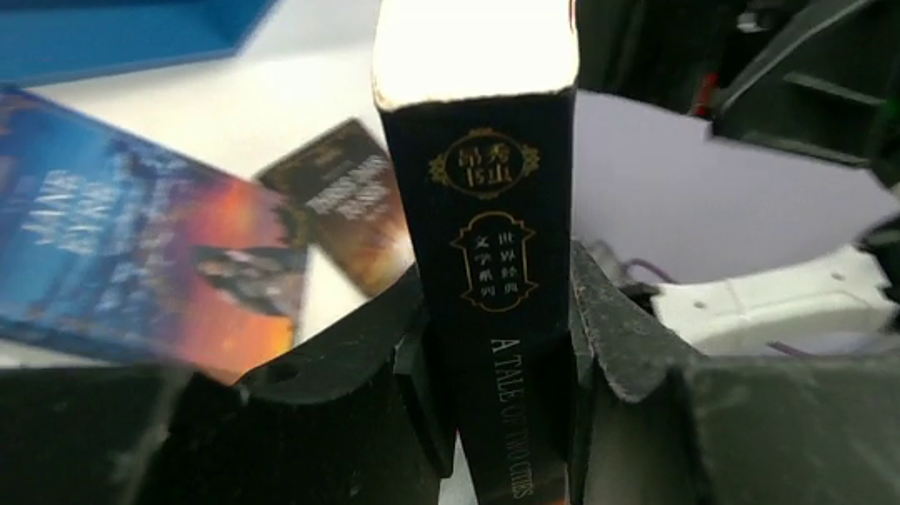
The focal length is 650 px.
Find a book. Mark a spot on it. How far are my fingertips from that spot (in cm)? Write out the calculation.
Where the fingertips would meet: pixel (512, 248), depth: about 14.9 cm
Book: pixel (475, 42), depth: about 6.8 cm
Forward = object depth - fingertip depth = 6.8 - 14.9 = -8.1 cm
Right of the fingertips: about -0.1 cm
Down from the fingertips: about -3.0 cm
Total distance = sqrt(forward^2 + right^2 + down^2) = sqrt((-8.1)^2 + (-0.1)^2 + (-3.0)^2) = 8.6 cm
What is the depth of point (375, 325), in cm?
9.2
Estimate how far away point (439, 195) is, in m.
0.073
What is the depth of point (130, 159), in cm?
41.8
